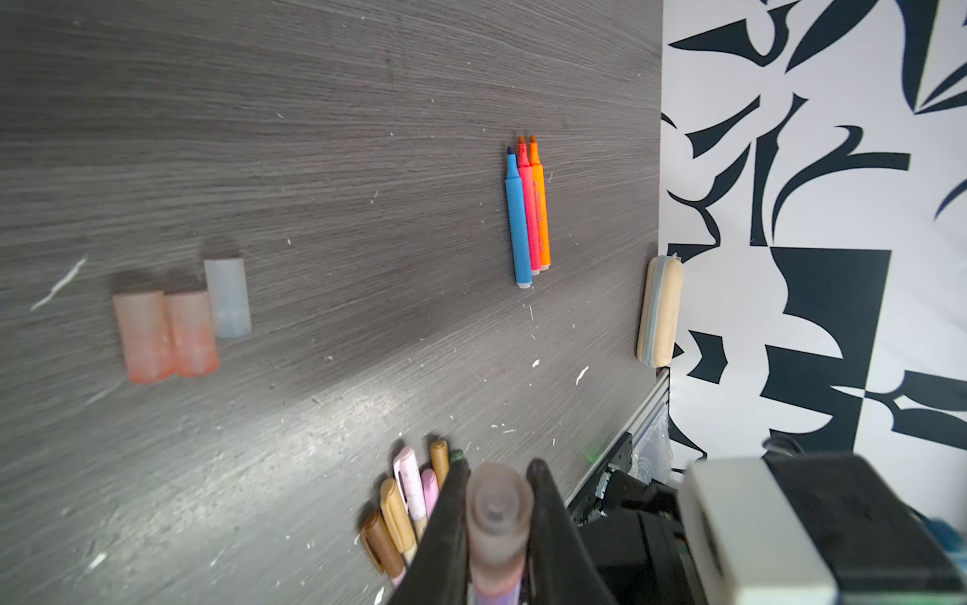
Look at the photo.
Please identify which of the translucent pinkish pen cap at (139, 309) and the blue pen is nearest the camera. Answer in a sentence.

Comparing how far the translucent pinkish pen cap at (139, 309) and the blue pen are from the camera, the nearer is the translucent pinkish pen cap.

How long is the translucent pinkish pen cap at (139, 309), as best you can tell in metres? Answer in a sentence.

Physically, the translucent pinkish pen cap at (139, 309) is about 0.037 m in length.

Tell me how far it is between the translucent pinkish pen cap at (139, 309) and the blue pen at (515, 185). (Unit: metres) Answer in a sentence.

Going straight from the translucent pinkish pen cap at (139, 309) to the blue pen at (515, 185) covers 0.256 m.

